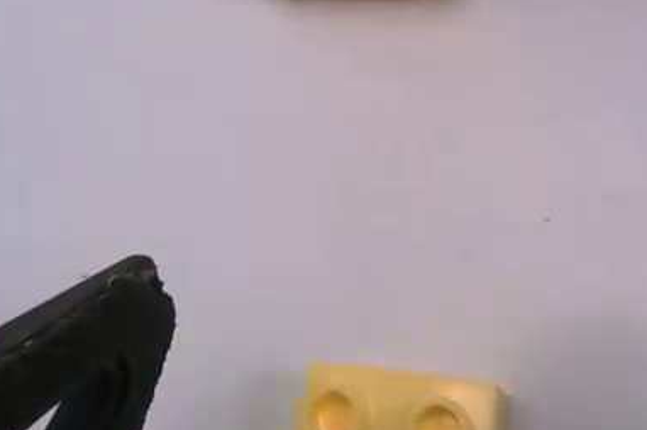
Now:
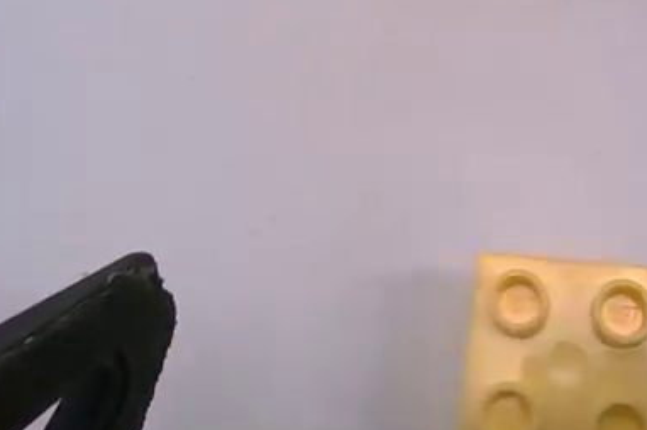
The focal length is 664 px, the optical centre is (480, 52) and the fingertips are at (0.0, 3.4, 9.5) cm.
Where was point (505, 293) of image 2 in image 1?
[324, 410]
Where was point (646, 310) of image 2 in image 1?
out of view
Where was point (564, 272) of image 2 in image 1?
[389, 388]
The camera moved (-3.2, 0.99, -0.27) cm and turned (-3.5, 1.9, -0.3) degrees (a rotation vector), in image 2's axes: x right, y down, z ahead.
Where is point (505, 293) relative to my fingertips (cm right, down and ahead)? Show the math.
Match in image 1: (324, 410)
Lens distortion: small
Corrected for the turn = (324, 410) rotated by (3.5, -1.9, 0.3) degrees = (304, 361)
Shift in x = 304 − 505 = -201 px
Pixels from centre = 304 − 480 = -176 px
Depth = (focal length × move right − pixels from centre × move ahead) ÷ shift = (664 × (-3.2) − (-176) × (-0.27)) ÷ (-201) = (-2124.8 − 47.52) ÷ (-201) = -2172.32 ÷ (-201) = 10.8 cm
Right of the camera = (x − centre x) × depth ÷ focal length = (505 − 480) × 10.8 ÷ 664 = 0.4 cm
Down from the camera = (y − centre y) × depth ÷ focal length = (293 − 52) × 10.8 ÷ 664 = 3.9 cm
From the fingertips = (right, down, depth) − fingertips = (0.4, 3.9, 10.8) − (0.0, 3.4, 9.5) = (0.4, 0.5, 1.3) cm
Between the fingers? maybe
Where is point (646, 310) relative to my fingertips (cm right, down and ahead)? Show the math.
Match in image 1: out of view, so can't triangulate
Estimated depth ≈ 10.4 cm
Right of the camera = (x − centre x) × depth ÷ focal length = (646 − 480) × 10.4 ÷ 664 = 2.6 cm
Down from the camera = (y − centre y) × depth ÷ focal length = (310 − 52) × 10.4 ÷ 664 = 4.0 cm
From the fingertips = (right, down, depth) − fingertips = (2.6, 4.0, 10.4) − (0.0, 3.4, 9.5) = (2.6, 0.6, 0.9) cm
Between the fingers? maybe
